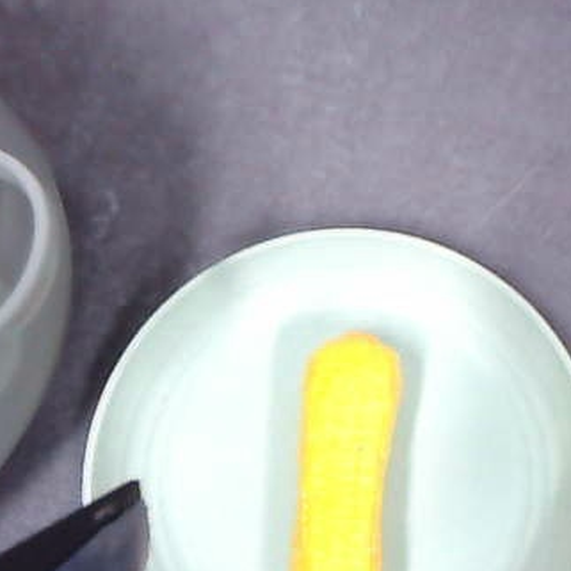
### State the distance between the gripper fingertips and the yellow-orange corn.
About 160 mm.

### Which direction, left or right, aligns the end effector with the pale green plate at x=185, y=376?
Left.

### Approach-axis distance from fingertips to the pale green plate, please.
About 194 mm.

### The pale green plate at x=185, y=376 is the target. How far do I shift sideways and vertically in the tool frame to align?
76 mm to the left; 61 mm down.

